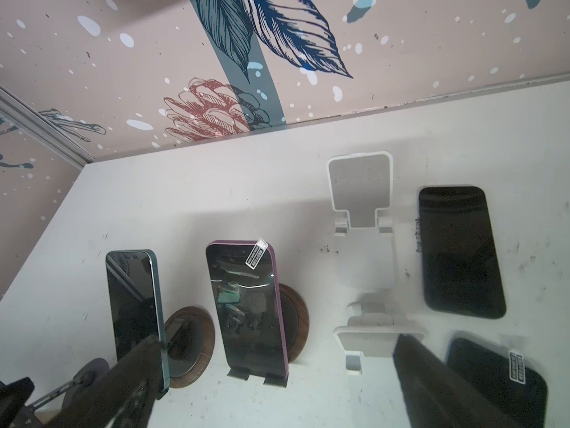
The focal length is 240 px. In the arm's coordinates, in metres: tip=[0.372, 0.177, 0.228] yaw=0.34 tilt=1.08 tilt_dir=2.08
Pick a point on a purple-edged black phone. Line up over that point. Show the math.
Purple-edged black phone: pixel (247, 307)
Spot straight below the gripper: (338, 368)
Offset right in the image: about -0.073 m
Offset up in the image: about 0.046 m
Image right, in the arm's axes = (cos(yaw), sin(yaw)) = (cos(0.34), sin(0.34)) = (0.943, 0.333)
Image up, in the arm's axes = (-sin(yaw), cos(yaw)) = (-0.333, 0.943)
Move = offset right * image right + offset up * image up = -0.073 * (0.943, 0.333) + 0.046 * (-0.333, 0.943) = (-0.084, 0.019) m
Goal = tip + move = (0.372, 0.177) + (-0.084, 0.019) = (0.288, 0.196) m
Length of the move = sqrt((-0.084)^2 + 0.019^2) = 0.086 m
Lined up before the move (within 0.02 m)? 0.086 >= 0.02, so no
